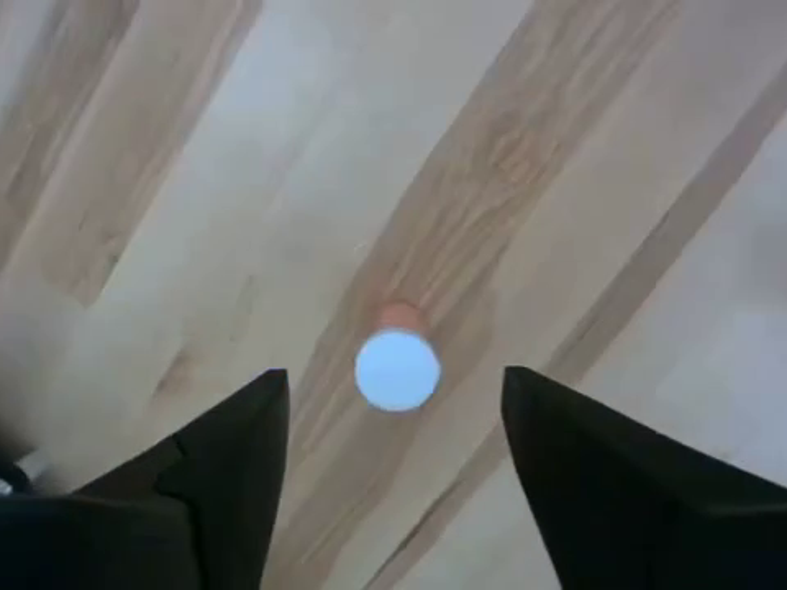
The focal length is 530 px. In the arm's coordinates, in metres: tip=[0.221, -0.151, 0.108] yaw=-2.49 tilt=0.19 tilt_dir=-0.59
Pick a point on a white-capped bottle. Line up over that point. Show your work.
White-capped bottle: at (397, 366)
Going straight down, the gripper lands at: (390, 329)
Gap right in the picture ≈ 0.002 m
Gap up in the picture ≈ -0.010 m
Picture right, in the arm's axes = (cos(yaw), sin(yaw)) = (cos(-2.49), sin(-2.49)) = (-0.795, -0.606)
Picture up, in the arm's axes = (-sin(yaw), cos(yaw)) = (0.606, -0.795)
Move = gap right * picture right + gap up * picture up = 0.002 * (-0.795, -0.606) + (-0.010) * (0.606, -0.795) = (-0.008, 0.007) m
Goal = tip + move = (0.221, -0.151) + (-0.008, 0.007) = (0.213, -0.144) m
Length of the move = sqrt((-0.008)^2 + 0.007^2) = 0.011 m
Lined up already (within 0.02 m)? 0.011 < 0.02, so yes
